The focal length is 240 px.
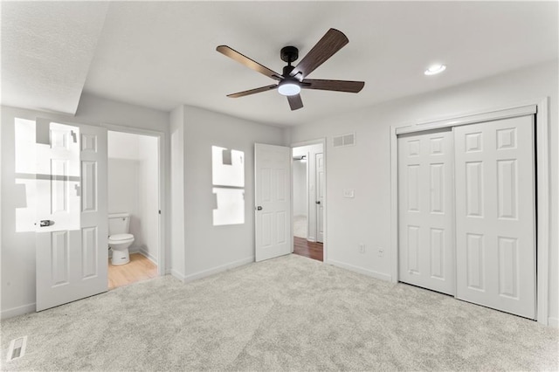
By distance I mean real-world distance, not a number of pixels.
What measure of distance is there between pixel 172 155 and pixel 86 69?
5.84ft

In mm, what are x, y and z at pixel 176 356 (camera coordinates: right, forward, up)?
(-780, 1814, -1297)

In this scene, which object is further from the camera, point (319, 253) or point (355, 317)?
point (319, 253)

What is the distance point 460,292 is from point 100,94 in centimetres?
476

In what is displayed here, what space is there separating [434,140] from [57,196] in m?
4.38

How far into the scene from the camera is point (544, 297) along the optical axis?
2.21 meters

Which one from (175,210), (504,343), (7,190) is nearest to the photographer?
(504,343)

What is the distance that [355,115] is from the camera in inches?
141

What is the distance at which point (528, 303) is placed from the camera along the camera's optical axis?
230 centimetres

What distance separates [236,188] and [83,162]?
6.38 feet

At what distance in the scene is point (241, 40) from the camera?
183 centimetres

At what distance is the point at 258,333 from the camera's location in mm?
2096

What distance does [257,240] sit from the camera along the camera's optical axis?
4055 mm

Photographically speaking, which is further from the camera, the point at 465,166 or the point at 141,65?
the point at 465,166

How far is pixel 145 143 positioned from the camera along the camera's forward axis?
4.43 m

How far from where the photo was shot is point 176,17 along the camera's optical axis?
157cm

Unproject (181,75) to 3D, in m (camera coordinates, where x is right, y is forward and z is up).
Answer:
(-0.99, 2.40, 1.11)

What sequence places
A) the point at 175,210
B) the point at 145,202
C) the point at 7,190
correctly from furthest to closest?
the point at 145,202, the point at 175,210, the point at 7,190

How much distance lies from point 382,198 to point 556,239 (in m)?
1.61

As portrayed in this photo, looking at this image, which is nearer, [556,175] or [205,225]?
[556,175]

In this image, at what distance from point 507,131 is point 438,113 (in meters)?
0.66

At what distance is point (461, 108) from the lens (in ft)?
8.72

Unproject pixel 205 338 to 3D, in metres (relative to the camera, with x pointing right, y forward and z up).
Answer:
(-0.63, 2.03, -1.29)
